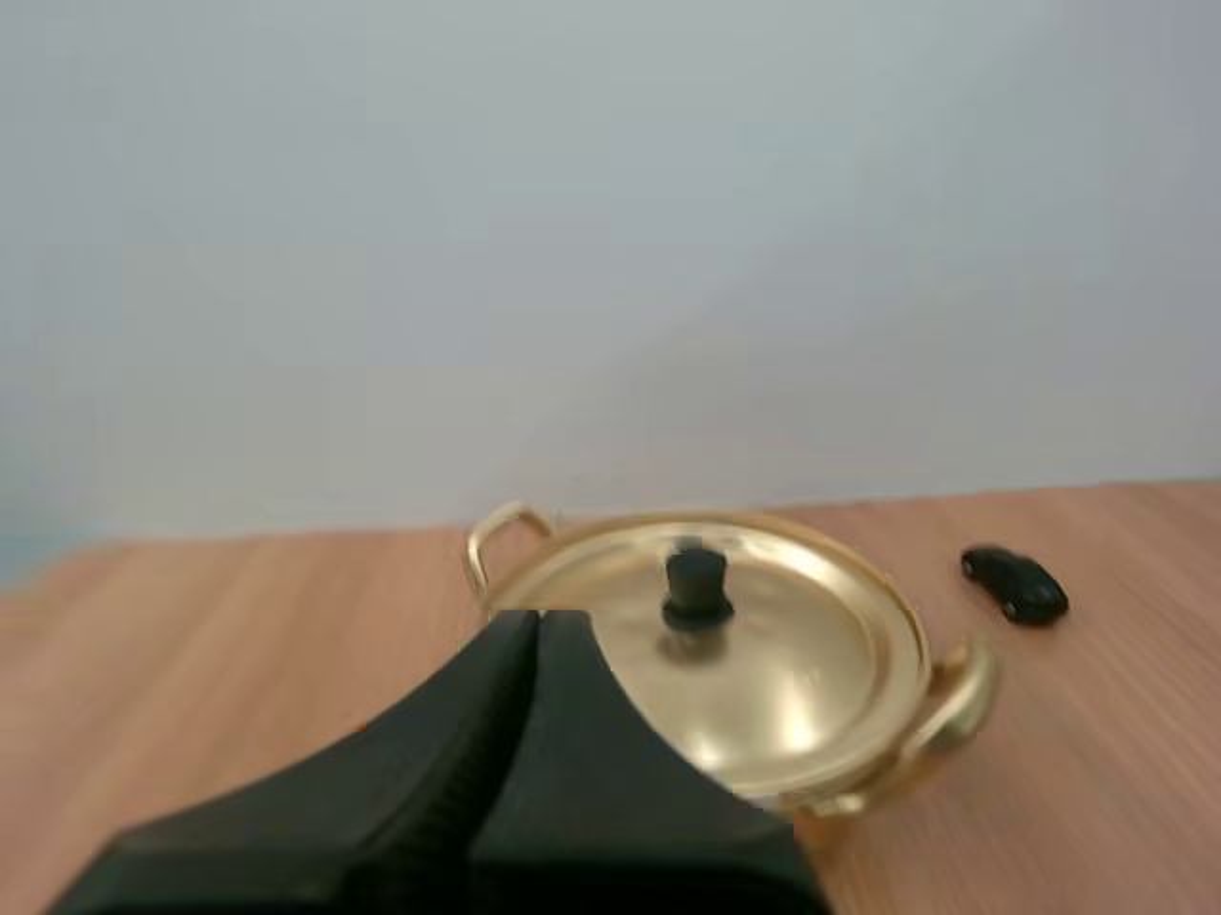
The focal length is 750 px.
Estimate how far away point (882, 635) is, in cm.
27.9
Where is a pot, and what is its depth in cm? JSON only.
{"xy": [764, 658], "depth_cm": 26.5}
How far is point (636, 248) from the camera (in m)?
0.444
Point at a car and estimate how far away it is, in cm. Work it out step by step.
Pixel: (1015, 582)
Edge pixels: (977, 546), (1054, 623)
Size in pixels = √((1054 − 977)² + (623 − 546)²) = 109 px
Actual size ≈ 6.0 cm
Depth = focal length × actual size ÷ size in pixels = 750 × 6.0 ÷ 109 = 41.3 cm
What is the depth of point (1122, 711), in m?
0.333
